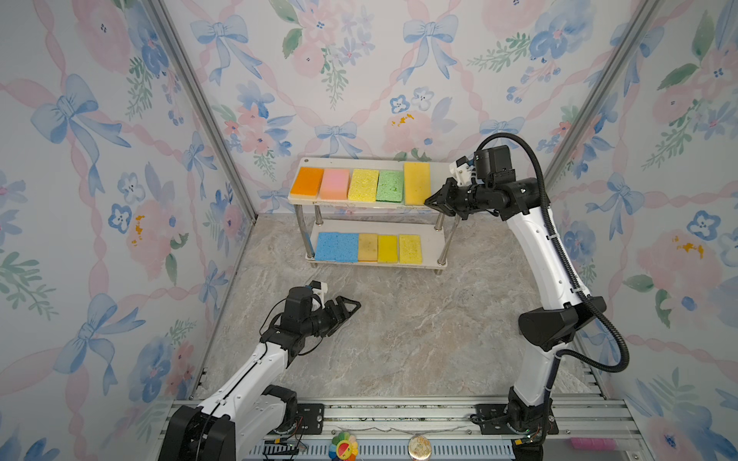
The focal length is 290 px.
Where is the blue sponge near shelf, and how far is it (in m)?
(332, 246), 1.028 m
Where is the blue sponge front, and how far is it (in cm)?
(348, 241), 104.3 cm
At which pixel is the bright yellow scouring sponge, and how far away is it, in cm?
(388, 246), 102.6 cm
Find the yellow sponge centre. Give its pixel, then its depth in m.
(367, 242), 1.029 m
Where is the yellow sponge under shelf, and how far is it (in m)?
(411, 246), 1.035 m
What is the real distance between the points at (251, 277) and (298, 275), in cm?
17.1
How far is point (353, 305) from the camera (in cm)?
96.8
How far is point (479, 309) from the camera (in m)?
0.964
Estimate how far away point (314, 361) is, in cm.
85.5
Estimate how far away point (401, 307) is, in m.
0.966
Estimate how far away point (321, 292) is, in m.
0.794
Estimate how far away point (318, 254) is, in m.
1.007
